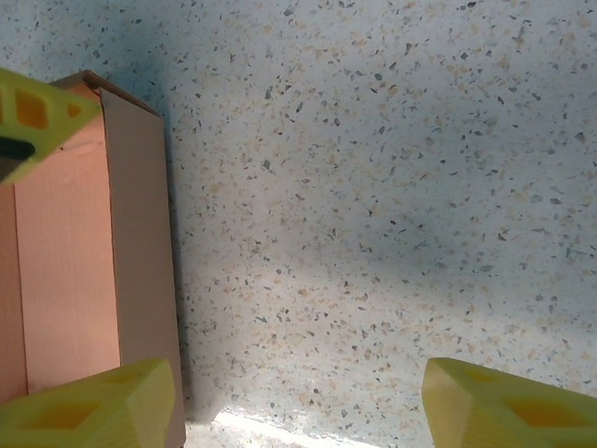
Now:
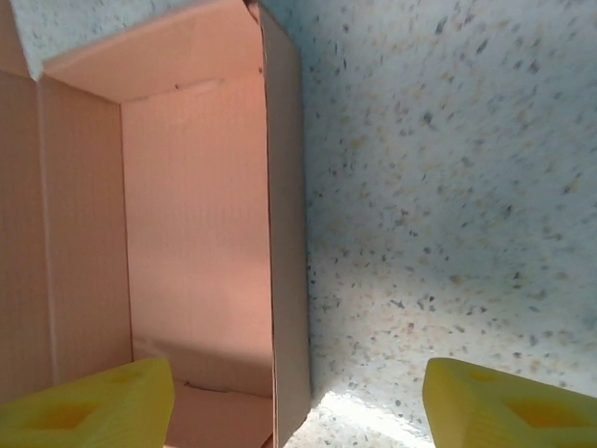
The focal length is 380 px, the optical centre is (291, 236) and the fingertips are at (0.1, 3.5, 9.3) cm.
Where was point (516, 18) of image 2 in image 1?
[320, 87]
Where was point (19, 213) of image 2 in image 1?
out of view
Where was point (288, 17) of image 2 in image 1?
[151, 87]
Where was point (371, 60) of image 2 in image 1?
[219, 120]
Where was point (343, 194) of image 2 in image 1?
[209, 232]
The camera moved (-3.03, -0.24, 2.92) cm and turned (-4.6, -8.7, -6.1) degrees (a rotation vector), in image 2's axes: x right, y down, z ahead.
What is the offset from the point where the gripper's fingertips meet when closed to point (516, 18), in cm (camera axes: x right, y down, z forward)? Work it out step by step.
Same point in image 1: (320, 87)
Lens distortion: small
Corrected for the turn = (320, 87) rotated by (4.6, 8.7, 6.1) degrees = (400, 53)
Disparity in x = 400 - 516 = -116 px
Pixels from centre = 400 - 291 = 109 px
Depth = (focal length · move right - pixels from centre · move ahead) / disparity = (380 · (-3.03) - 109 · 2.92) / (-116) = (-1151.4 - 318.28) / (-116) = -1469.68 / (-116) = 12.7 cm
Right of the camera = (x - centre x) · depth / focal length = (516 - 291) · 12.7 / 380 = 7.5 cm
Down from the camera = (y - centre y) · depth / focal length = (18 - 236) · 12.7 / 380 = -7.3 cm
Offset = (right, down, depth) - fingertips = (7.5, -7.3, 12.7) - (0.1, 3.5, 9.3) = (7.4, -10.8, 3.4) cm
Is that point where the fingertips would close? no
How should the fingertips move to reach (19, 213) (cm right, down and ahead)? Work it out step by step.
Same point in image 1: out of view, so can't triangulate
Depth ≈ 14.9 cm
Right of the camera = (x - centre x) · depth / focal length = (19 - 291) · 14.9 / 380 = -10.7 cm
Down from the camera = (y - centre y) · depth / focal length = (213 - 236) · 14.9 / 380 = -0.9 cm
Offset = (right, down, depth) - fingertips = (-10.7, -0.9, 14.9) - (0.1, 3.5, 9.3) = (-10.8, -4.4, 5.6) cm
Is that point where the fingertips would close? no
